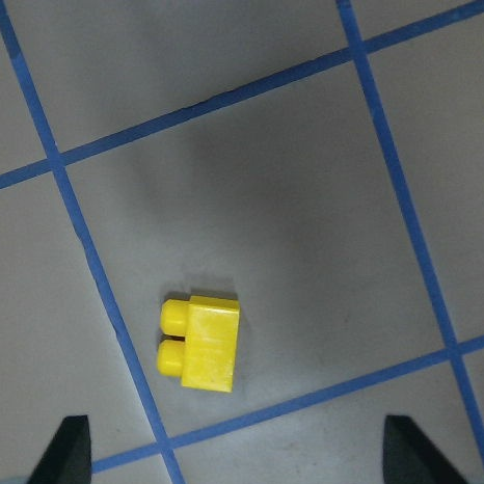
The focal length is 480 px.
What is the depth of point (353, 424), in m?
0.365
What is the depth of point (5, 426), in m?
0.375
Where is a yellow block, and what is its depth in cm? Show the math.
Position in the image: (200, 357)
Opposite edges: (193, 387), (202, 296)
Size in pixels = sqrt((202 - 193)^2 + (387 - 296)^2) = 91 px
Real size: about 6.7 cm
Distance from the camera = focal length * real size / size in pixels = 480 * 6.7 / 91 = 35.3 cm
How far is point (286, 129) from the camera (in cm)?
34.0
